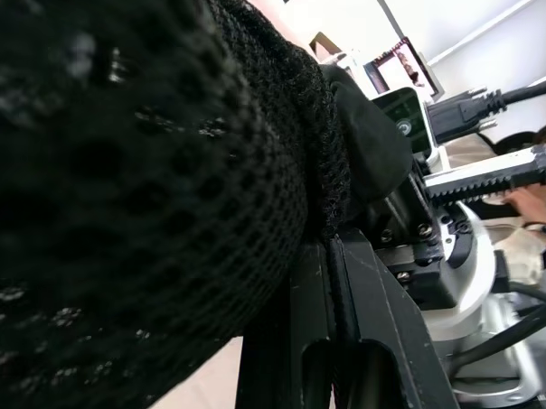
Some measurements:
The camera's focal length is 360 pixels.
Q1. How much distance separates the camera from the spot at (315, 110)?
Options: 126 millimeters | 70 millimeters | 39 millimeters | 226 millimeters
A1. 70 millimeters

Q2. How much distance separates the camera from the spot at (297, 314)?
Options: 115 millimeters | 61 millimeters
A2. 61 millimeters

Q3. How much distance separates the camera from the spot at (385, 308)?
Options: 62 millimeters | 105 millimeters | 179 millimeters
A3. 62 millimeters

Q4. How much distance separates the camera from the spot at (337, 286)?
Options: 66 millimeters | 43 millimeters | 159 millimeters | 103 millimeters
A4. 66 millimeters

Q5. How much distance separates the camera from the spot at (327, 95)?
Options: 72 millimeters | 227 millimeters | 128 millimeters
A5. 72 millimeters

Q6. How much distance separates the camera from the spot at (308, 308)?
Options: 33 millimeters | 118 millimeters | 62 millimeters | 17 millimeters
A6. 62 millimeters

